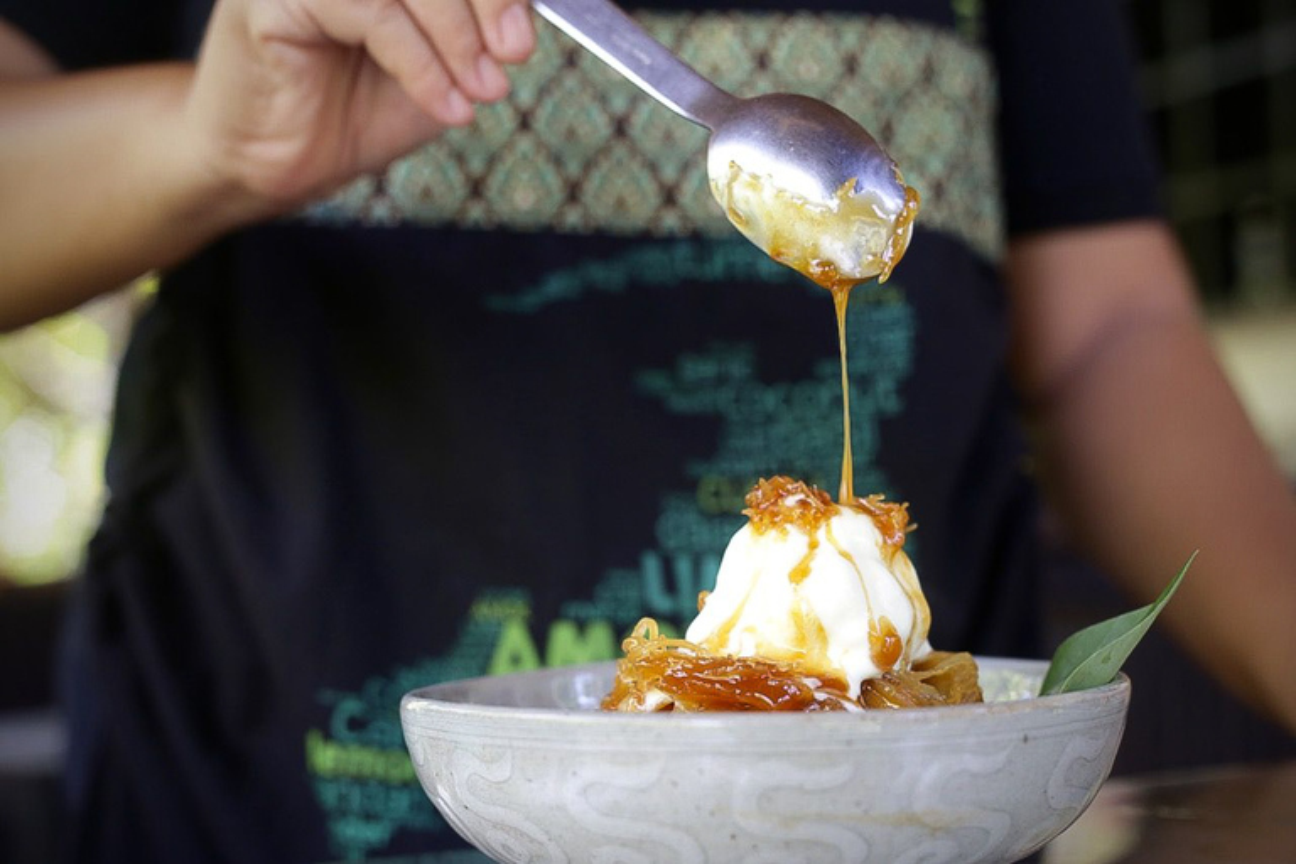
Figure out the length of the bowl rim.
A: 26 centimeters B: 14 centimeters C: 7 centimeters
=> B: 14 centimeters
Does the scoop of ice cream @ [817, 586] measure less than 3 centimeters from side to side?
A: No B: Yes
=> A: No
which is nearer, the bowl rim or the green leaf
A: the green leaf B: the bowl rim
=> B: the bowl rim
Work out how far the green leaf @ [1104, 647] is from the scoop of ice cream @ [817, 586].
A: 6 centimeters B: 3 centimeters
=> A: 6 centimeters
